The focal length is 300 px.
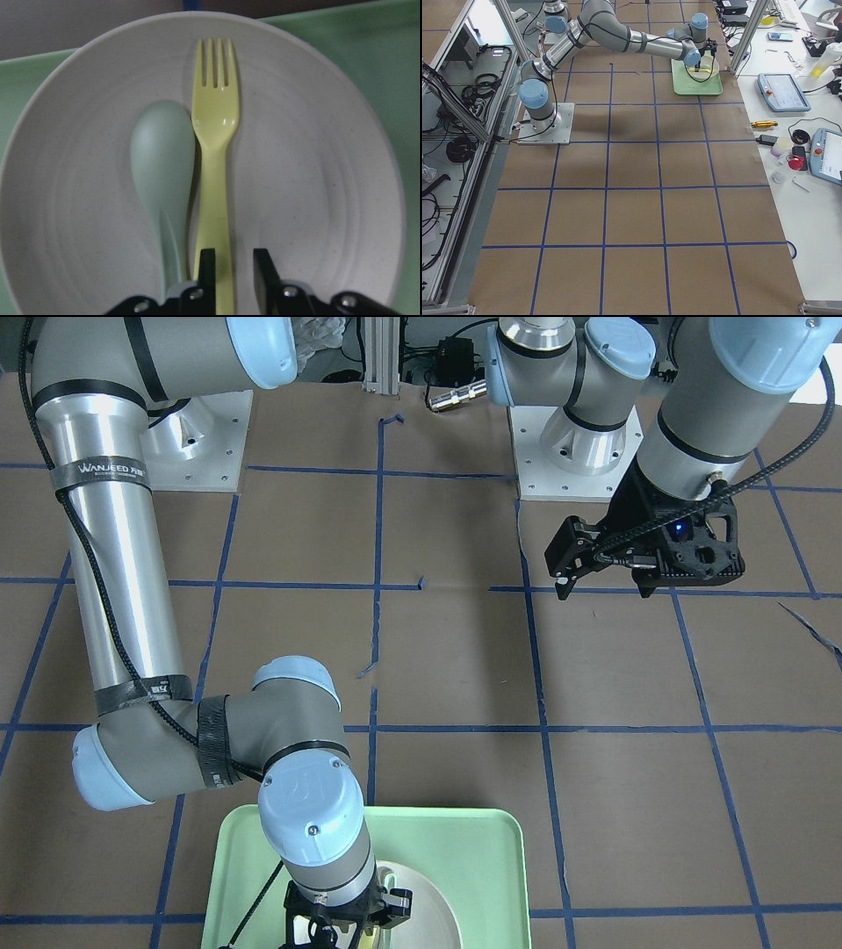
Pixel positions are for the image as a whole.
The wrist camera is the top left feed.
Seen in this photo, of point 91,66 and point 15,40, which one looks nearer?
point 91,66

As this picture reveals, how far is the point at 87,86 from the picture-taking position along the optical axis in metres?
0.167

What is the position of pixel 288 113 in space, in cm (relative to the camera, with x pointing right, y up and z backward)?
(4.2, 2.4, -16.5)

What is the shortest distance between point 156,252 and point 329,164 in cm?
10.7

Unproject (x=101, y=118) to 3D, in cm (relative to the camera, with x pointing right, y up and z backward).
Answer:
(-6.2, 2.3, -17.4)

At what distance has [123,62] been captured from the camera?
16.6cm

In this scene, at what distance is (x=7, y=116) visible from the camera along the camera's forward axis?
18.9 cm

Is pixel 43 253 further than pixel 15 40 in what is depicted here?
No

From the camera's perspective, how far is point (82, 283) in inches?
6.92

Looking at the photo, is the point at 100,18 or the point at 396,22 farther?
the point at 100,18

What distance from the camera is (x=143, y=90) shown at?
0.172 m

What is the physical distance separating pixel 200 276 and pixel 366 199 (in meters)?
0.090

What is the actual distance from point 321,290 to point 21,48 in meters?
0.228

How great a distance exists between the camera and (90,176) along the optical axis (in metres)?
0.176

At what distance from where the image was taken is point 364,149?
148 mm

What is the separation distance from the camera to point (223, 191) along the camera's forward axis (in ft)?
0.542

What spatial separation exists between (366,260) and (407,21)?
13.0 centimetres

